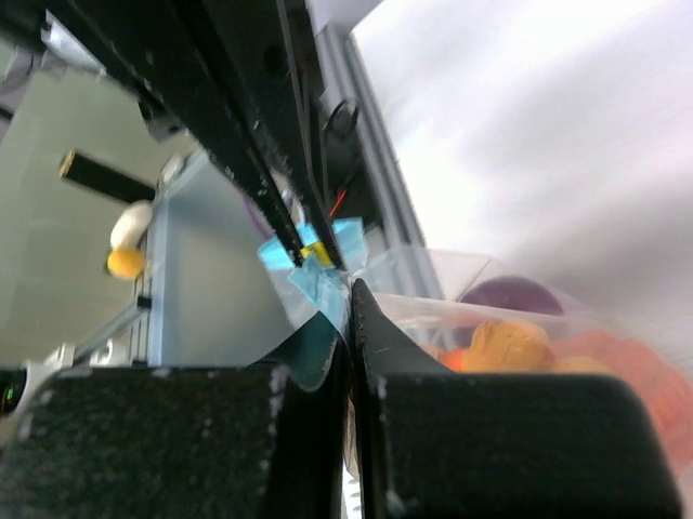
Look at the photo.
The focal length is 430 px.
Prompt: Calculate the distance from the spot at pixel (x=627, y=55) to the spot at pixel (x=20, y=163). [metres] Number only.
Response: 1.293

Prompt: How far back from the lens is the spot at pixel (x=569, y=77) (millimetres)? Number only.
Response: 386

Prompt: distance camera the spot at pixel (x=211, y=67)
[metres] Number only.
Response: 0.130

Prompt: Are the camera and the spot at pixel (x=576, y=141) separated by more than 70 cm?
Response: nope

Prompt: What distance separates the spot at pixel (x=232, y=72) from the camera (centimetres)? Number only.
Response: 13.2

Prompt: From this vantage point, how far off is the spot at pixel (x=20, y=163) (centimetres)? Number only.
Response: 106.5

